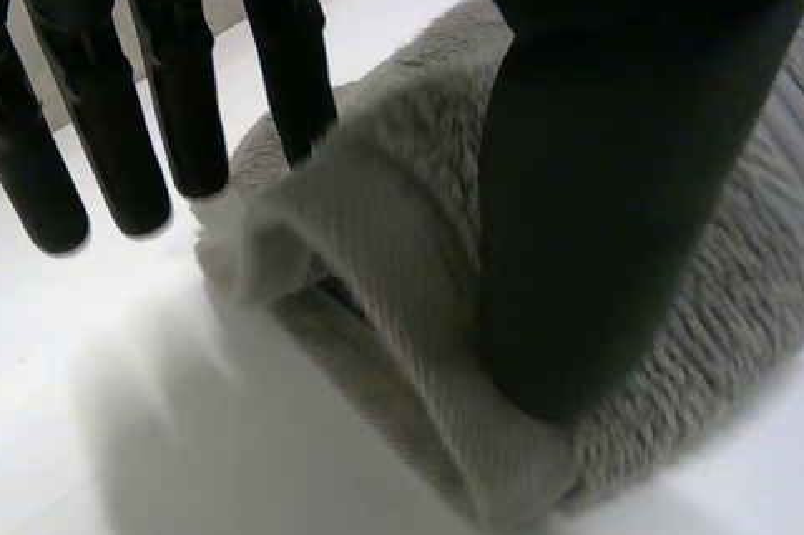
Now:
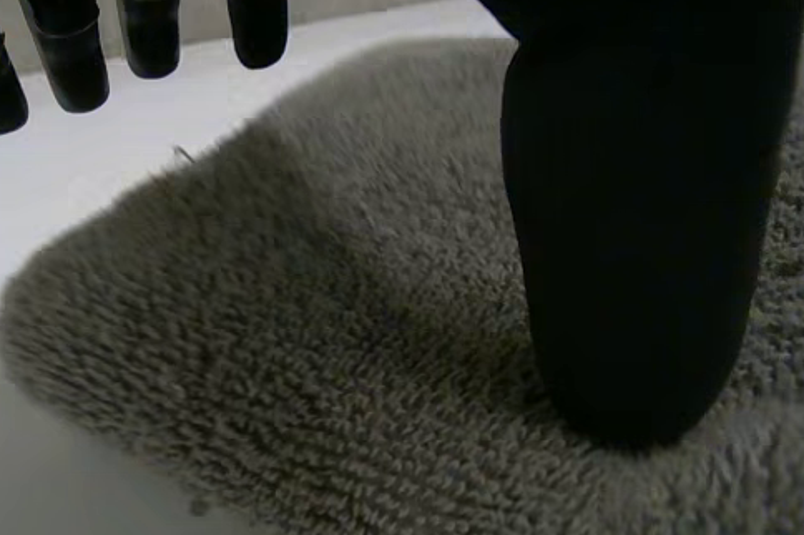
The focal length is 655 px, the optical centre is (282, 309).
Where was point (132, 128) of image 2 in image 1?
[345, 42]
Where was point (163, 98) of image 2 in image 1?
[357, 8]
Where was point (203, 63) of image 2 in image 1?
out of view
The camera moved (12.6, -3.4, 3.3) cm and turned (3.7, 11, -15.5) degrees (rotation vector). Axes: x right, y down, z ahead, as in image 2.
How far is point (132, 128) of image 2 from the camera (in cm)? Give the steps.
In image 1: (345, 42)
Lens distortion: small
Without the rotation = (345, 42) rotated by (-3.7, -11, 15.5) degrees = (282, 101)
Shift in x = 282 - 132 = 150 px
Pixels from centre = 282 - 282 = 0 px
Depth = (focal length * move right - pixels from centre * move ahead) / shift = (655 * 12.6 - 0 * 3.3) / 150 = (8253 - 0) / 150 = 8253 / 150 = 55.0 cm
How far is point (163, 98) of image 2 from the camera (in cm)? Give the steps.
In image 1: (357, 8)
Lens distortion: small
Without the rotation = (357, 8) rotated by (-3.7, -11, 15.5) degrees = (301, 74)
Shift in x = 301 - 163 = 138 px
Pixels from centre = 301 - 282 = 19 px
Depth = (focal length * move right - pixels from centre * move ahead) / shift = (655 * 12.6 - 19 * 3.3) / 138 = (8253 - 62.7) / 138 = 8190.3 / 138 = 59.4 cm
